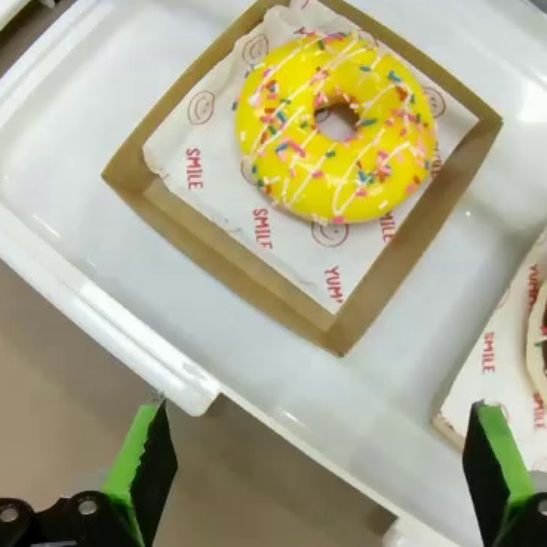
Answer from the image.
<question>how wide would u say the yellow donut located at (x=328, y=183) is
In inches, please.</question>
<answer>3.6in.</answer>
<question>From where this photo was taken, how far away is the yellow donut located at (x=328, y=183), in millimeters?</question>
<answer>228mm.</answer>
